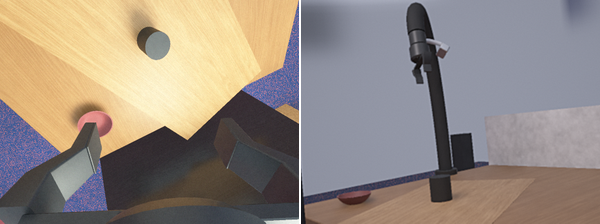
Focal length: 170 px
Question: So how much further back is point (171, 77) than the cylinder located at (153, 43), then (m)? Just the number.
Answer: 0.136

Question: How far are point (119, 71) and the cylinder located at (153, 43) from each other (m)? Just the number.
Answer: 0.121

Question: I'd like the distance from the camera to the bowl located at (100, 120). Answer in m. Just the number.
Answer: 0.494

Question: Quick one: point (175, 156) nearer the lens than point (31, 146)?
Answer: yep

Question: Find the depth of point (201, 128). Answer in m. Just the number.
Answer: 0.822

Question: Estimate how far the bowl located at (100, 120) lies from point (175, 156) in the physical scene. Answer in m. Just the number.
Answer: 0.399

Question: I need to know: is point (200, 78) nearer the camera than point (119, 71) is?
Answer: nope

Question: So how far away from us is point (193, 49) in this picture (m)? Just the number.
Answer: 0.476

